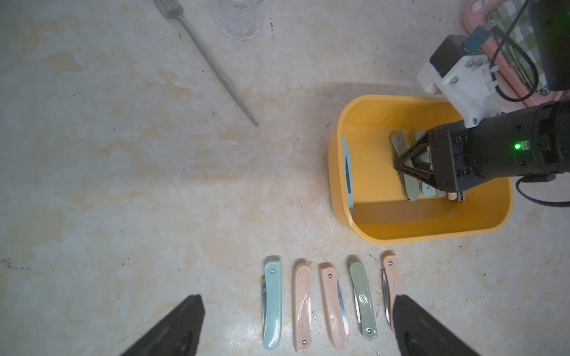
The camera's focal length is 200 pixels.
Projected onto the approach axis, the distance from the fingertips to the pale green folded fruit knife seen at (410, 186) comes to 0.195 m.
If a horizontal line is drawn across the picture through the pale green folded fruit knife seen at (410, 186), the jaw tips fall below it.
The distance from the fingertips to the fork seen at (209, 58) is 0.284 m.
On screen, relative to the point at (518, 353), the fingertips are higher.
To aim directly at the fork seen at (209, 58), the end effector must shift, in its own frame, up.
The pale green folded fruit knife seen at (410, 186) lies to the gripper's right.
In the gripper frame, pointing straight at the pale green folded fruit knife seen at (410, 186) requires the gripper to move down.
